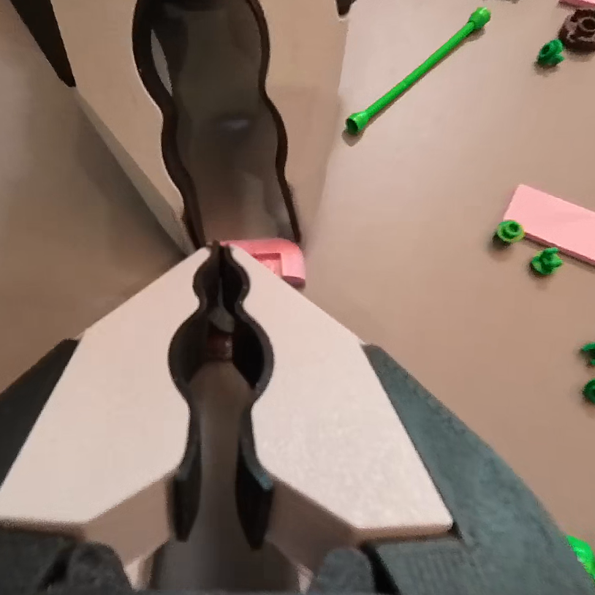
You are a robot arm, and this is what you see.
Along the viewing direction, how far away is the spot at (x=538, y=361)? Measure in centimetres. 16.1
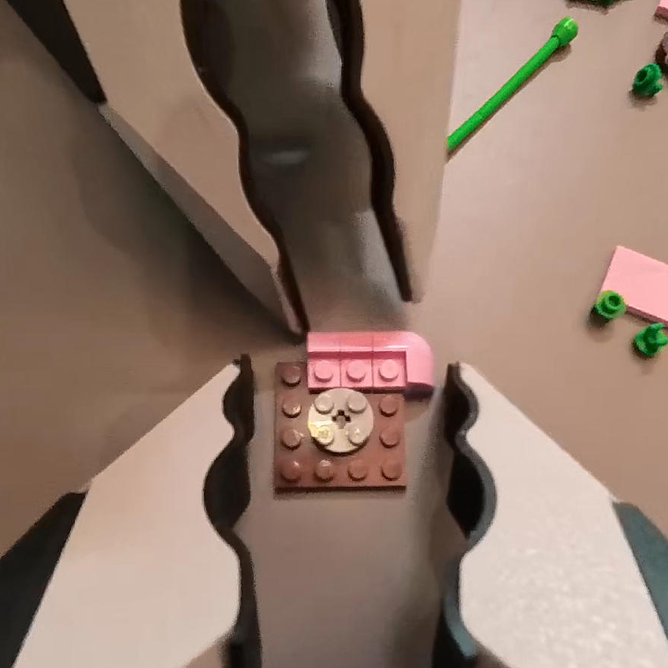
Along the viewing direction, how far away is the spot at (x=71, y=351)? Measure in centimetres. 16.0
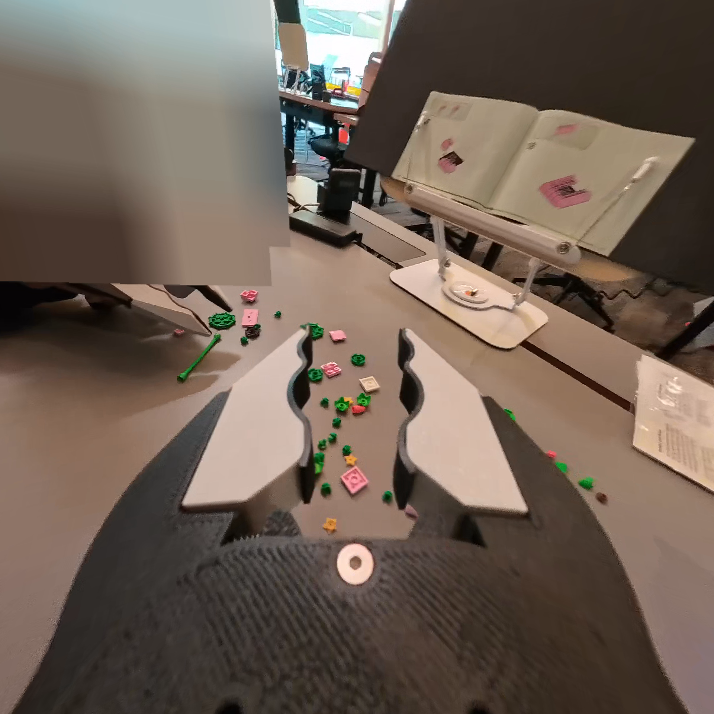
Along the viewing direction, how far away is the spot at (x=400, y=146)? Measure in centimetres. 39.0
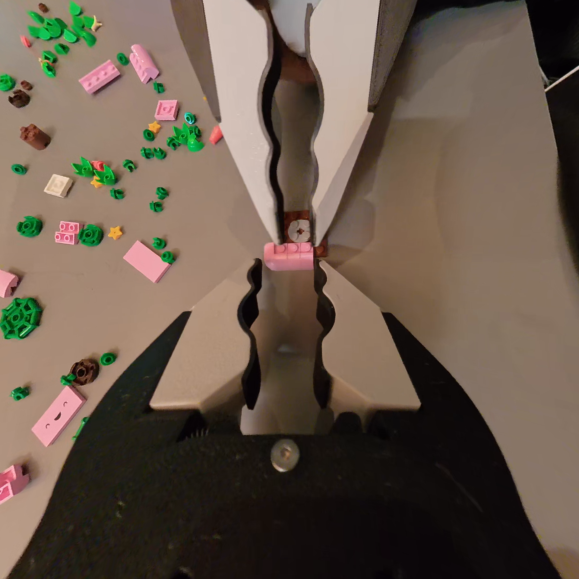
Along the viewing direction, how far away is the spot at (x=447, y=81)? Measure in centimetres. 17.4
